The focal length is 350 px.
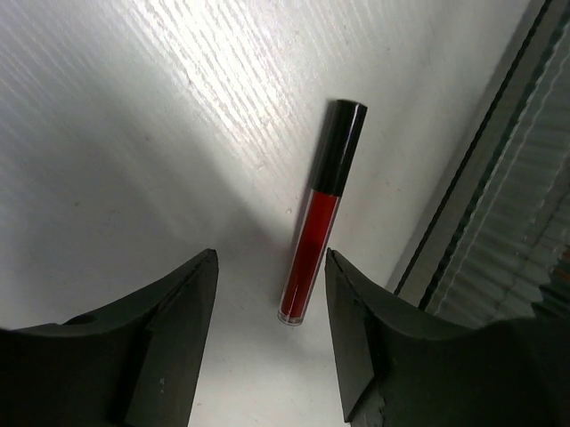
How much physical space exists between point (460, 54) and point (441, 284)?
0.354ft

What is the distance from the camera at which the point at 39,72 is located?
4.19 inches

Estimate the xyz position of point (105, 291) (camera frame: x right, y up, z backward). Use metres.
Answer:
(-0.072, -0.029, -0.138)

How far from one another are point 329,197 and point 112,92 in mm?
89

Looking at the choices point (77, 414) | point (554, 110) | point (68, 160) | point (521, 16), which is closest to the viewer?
point (77, 414)

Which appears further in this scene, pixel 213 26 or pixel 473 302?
pixel 473 302

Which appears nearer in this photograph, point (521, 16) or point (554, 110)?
point (554, 110)

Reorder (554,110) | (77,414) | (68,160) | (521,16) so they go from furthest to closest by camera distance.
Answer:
(521,16)
(554,110)
(68,160)
(77,414)

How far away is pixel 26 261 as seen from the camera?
12.4 cm

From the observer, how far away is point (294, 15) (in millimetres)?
127

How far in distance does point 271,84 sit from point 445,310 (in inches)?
5.07

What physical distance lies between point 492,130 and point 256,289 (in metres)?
0.135

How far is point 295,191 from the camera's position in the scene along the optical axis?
0.502 ft

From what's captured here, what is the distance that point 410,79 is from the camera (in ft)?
0.503

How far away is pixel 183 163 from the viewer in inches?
5.18

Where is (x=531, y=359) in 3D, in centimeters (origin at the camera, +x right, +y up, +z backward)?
(2.3, -1.3, -3.2)

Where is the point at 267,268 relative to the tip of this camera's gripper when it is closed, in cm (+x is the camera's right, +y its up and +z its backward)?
(-0.2, -0.6, -1.3)

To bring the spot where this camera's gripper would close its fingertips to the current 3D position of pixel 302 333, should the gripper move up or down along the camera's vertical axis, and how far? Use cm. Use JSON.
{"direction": "down", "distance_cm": 4.4}

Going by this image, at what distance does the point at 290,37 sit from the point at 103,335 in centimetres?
11.7

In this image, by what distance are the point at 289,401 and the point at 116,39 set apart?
19.5 cm

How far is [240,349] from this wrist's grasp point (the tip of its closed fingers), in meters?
0.056

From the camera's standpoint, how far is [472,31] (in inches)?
6.13

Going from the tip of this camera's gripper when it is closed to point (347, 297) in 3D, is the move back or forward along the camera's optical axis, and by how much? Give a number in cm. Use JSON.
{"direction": "back", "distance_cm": 5.1}

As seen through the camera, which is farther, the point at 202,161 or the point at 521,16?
the point at 521,16

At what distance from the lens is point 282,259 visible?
0.163 meters

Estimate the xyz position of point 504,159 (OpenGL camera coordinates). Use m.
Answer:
(0.099, 0.027, -0.155)

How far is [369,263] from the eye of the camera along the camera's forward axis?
7.23 inches
